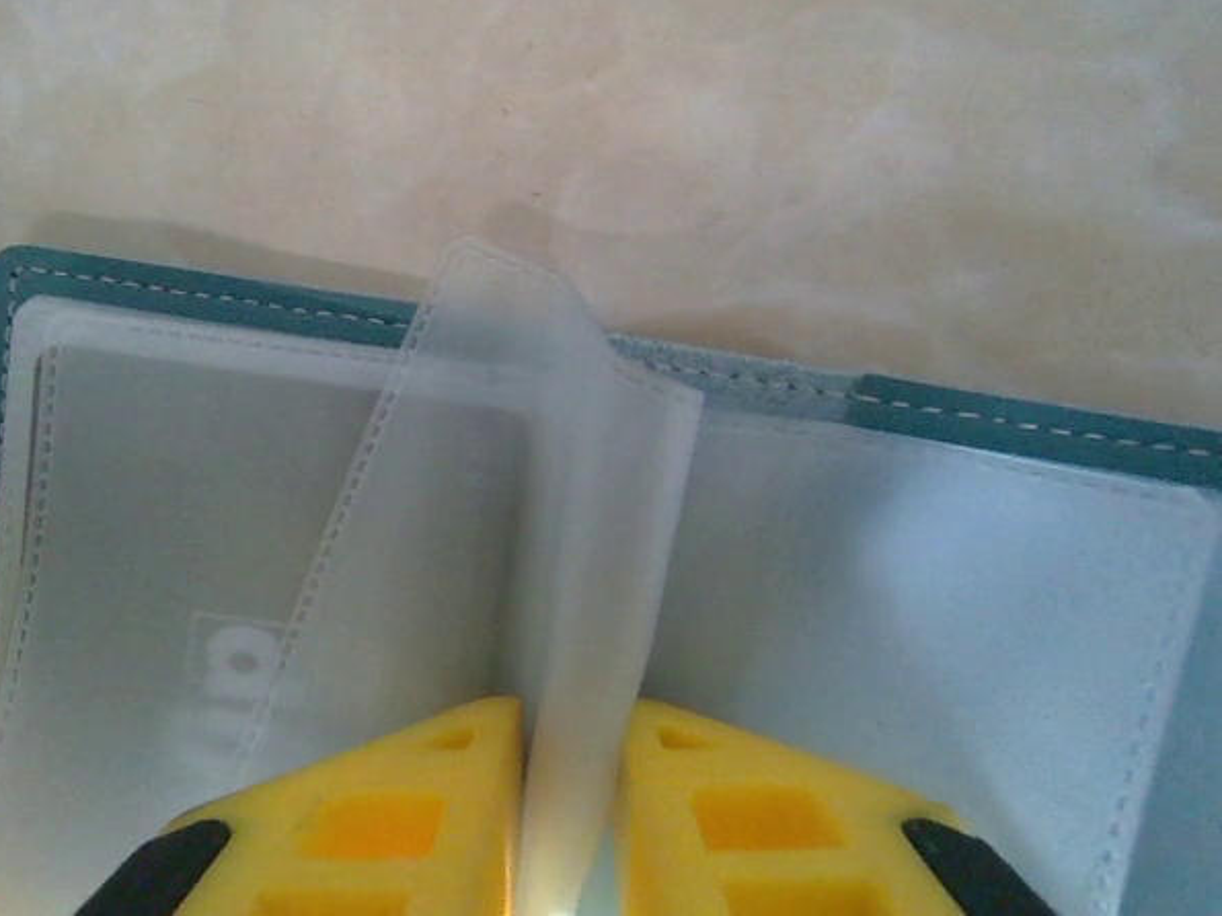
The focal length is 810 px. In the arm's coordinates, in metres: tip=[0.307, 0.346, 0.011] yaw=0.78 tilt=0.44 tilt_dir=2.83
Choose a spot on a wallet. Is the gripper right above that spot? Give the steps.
Wallet: pixel (288, 520)
Spot straight below the gripper: (570, 737)
Offset right in the picture ≈ -0.030 m
Offset up in the picture ≈ 0.025 m
Picture right, in the arm's axes = (cos(yaw), sin(yaw)) = (cos(0.78), sin(0.78)) = (0.711, 0.703)
Picture up, in the arm's axes = (-sin(yaw), cos(yaw)) = (-0.703, 0.711)
Move = offset right × picture right + offset up × picture up = -0.030 × (0.711, 0.703) + 0.025 × (-0.703, 0.711) = (-0.039, -0.003) m
New position = tip + move = (0.307, 0.346) + (-0.039, -0.003) = (0.268, 0.343) m
Distance to move = √((-0.039)² + (-0.003)²) = 0.039 m
Lined up (within 0.02 m)? 0.039 ≥ 0.02, so no
